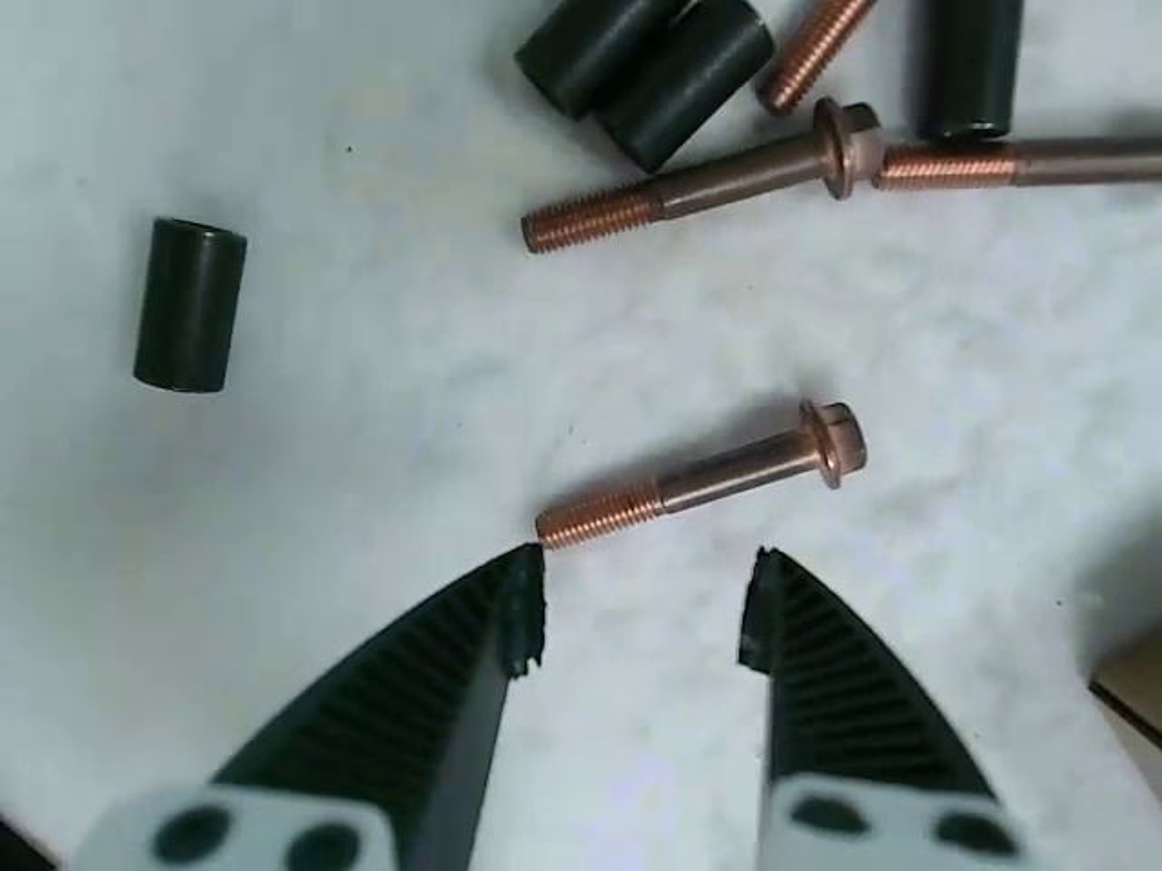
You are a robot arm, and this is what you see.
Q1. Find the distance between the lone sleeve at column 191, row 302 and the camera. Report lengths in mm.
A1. 164

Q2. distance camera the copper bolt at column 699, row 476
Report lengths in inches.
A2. 7.0

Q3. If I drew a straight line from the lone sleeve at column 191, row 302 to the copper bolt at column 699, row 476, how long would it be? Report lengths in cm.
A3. 11.0

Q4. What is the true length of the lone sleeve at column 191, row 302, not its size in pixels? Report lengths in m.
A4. 0.034

